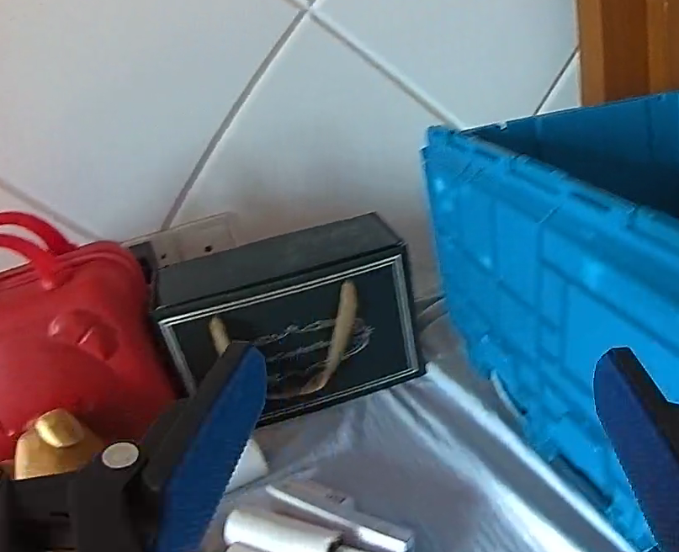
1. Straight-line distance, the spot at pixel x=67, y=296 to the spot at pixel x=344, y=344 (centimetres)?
29.0 centimetres
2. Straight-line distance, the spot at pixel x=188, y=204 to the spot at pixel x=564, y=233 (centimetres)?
55.1 centimetres
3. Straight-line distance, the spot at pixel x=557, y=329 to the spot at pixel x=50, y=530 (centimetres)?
30.3 centimetres
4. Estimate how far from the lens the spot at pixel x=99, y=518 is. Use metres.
0.066 metres
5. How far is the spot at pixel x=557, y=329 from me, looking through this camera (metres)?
0.308 metres
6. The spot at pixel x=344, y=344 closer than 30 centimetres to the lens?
no
